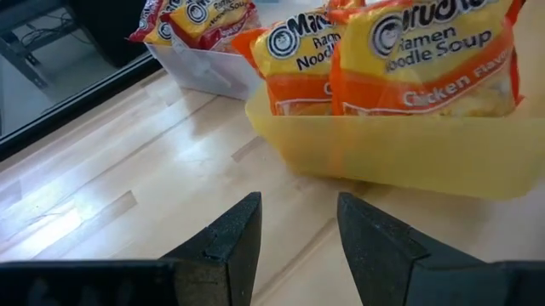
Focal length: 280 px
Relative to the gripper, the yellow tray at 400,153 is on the right.
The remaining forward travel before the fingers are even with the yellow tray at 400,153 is 6.2 centimeters.
